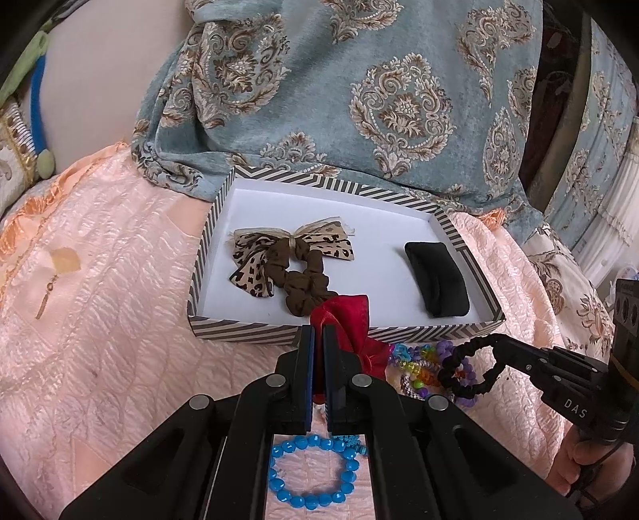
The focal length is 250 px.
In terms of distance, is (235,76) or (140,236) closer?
(140,236)

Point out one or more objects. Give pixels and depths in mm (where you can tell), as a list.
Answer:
- red satin bow (352,320): 133 mm
- striped box (248,333): 166 mm
- blue-grey damask cushion (360,100): 344 mm
- leopard-print bow scrunchie (280,260): 223 mm
- blue bead bracelet (312,472)
- black folded band (437,276)

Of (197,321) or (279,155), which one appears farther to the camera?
(279,155)

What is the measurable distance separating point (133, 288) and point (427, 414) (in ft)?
0.735

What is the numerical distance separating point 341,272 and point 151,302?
190 millimetres

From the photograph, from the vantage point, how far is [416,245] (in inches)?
11.34

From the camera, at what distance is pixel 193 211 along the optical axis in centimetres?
27.8

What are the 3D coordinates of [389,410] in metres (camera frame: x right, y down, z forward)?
(0.020, 0.041, 0.061)

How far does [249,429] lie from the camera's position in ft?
0.176

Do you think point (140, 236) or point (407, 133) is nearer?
point (140, 236)

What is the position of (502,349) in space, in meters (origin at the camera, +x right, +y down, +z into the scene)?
(0.151, 0.066, 0.153)

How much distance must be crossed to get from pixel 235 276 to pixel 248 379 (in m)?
0.093

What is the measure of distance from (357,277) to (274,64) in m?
0.349

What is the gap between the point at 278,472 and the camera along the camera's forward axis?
11.8cm

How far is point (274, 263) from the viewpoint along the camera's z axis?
22.0cm

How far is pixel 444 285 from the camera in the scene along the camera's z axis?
0.252 meters

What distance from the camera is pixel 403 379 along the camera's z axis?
0.175 metres

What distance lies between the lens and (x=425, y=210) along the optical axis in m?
0.379
